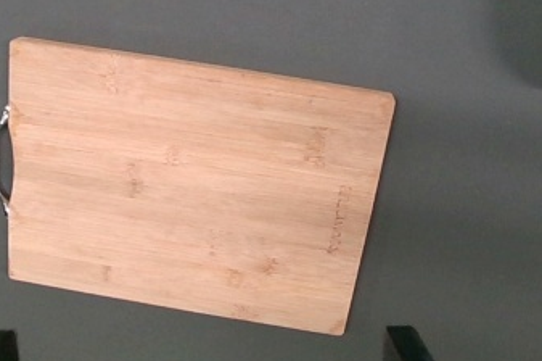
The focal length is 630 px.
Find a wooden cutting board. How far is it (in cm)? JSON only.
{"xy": [203, 189], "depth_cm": 56.1}
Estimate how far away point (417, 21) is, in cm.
51.0
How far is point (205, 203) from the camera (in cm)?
56.5
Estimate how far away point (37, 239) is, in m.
0.595
